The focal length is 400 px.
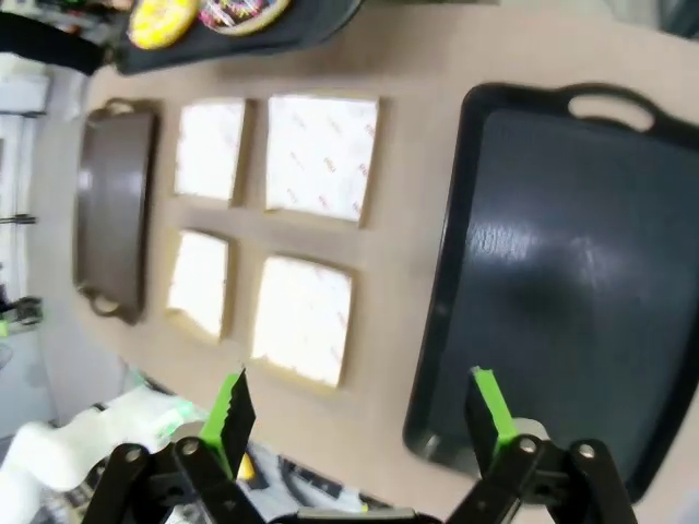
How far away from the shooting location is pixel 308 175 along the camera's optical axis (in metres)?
0.44

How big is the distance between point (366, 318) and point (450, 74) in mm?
276

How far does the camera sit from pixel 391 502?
44.3cm

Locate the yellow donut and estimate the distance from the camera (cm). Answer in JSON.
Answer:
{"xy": [164, 18], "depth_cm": 30.9}

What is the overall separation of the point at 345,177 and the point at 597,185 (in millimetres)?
260

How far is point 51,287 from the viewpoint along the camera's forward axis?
2.62 metres

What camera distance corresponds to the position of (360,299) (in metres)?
0.44

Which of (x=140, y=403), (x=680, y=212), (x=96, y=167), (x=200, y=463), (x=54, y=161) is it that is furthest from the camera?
(x=54, y=161)

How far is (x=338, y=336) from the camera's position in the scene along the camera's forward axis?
17.09 inches

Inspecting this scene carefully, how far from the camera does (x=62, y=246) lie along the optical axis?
2397mm

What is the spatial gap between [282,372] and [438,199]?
284 millimetres

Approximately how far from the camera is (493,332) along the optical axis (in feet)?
1.21

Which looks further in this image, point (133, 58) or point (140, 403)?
point (140, 403)

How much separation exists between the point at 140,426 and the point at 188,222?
515mm

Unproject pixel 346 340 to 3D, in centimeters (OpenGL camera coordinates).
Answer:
(-0.9, -7.9, -44.8)

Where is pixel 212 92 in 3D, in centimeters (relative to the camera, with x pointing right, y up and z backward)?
(-20.4, 25.7, -50.4)

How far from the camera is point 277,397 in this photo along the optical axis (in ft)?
1.65

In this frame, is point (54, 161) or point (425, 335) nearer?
point (425, 335)

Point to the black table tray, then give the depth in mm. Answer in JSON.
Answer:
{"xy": [557, 273], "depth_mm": 337}
